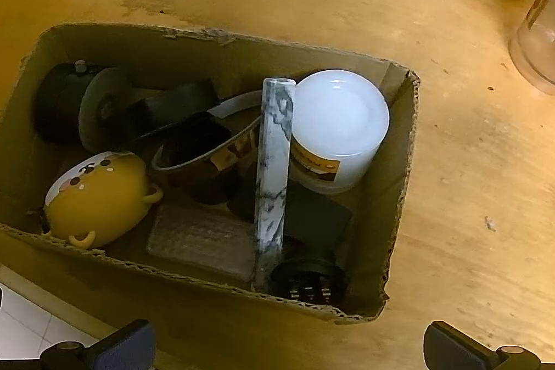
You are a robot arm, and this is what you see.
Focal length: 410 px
What's the white-lidded jar at pixel (340, 112)'s width?
1. 4.8 centimetres
2. 2.0 centimetres
3. 3.1 centimetres
Answer:
1
What's the depth to the cardboard box at pixel (160, 57)?
1. 23.7 centimetres
2. 15.5 centimetres
Answer:
1
please estimate depth for the yellow cartoon-face toy
1. 41.4 centimetres
2. 20.7 centimetres
Answer:
2
Find the distance between the white-lidded jar at pixel (340, 112) and the camera.
1. 11.4 centimetres
2. 21.0 centimetres
Answer:
2
